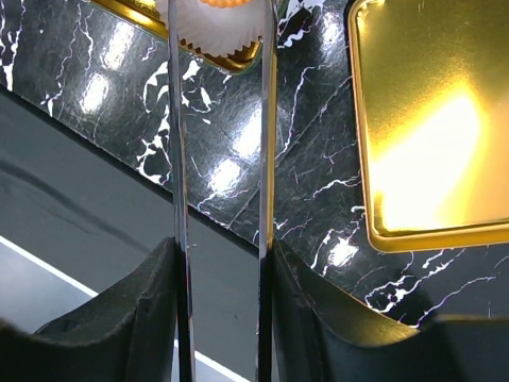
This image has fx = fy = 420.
Question: If the gripper must move away from the black rail seen at (22, 181), should it shift right or left in this view?
Answer: right

Question: Which side of the black rail seen at (22, 181) is its near side to the gripper, left or right, as the camera sees it?
Answer: right

